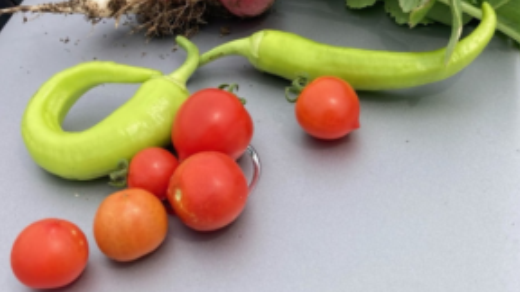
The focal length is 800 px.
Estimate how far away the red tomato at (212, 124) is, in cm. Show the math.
Edges: (171, 128), (254, 128)
Physical span ≈ 4.1 cm
Span in pixels = 254 - 171 = 83 px
Distance = focal length × physical span / span in pixels = 800 × 4.1 / 83 = 39.5 cm
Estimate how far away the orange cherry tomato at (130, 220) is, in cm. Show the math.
Edges: (92, 225), (168, 225)
Physical span ≈ 3.4 cm
Span in pixels = 168 - 92 = 76 px
Distance = focal length × physical span / span in pixels = 800 × 3.4 / 76 = 35.8 cm
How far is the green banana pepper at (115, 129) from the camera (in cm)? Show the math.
Edges: (21, 136), (188, 91)
Physical span ≈ 9.1 cm
Span in pixels = √((188 - 21)² + (136 - 91)²) = 173 px
Distance = focal length × physical span / span in pixels = 800 × 9.1 / 173 = 42.1 cm
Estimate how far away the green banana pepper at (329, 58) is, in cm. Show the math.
Edges: (198, 65), (496, 31)
Physical span ≈ 17.1 cm
Span in pixels = √((496 - 198)² + (65 - 31)²) = 300 px
Distance = focal length × physical span / span in pixels = 800 × 17.1 / 300 = 45.6 cm
